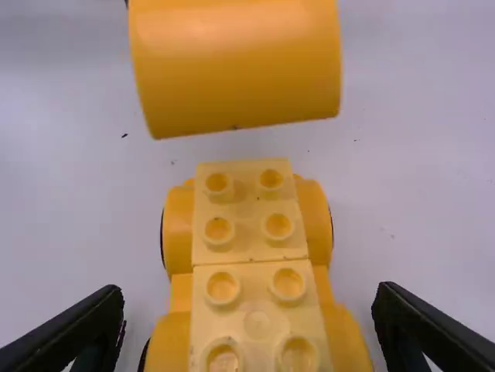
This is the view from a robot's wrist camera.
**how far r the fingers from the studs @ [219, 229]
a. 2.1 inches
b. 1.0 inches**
b. 1.0 inches

